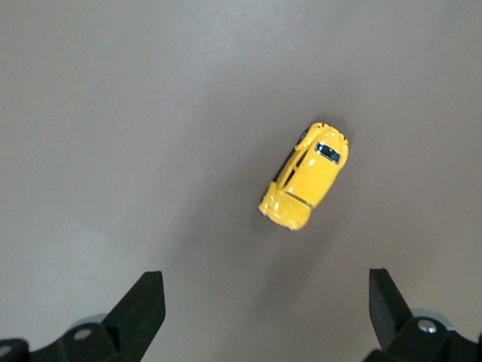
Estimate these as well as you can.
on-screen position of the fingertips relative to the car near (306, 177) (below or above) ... below
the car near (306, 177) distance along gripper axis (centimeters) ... 15.5
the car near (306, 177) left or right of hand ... right
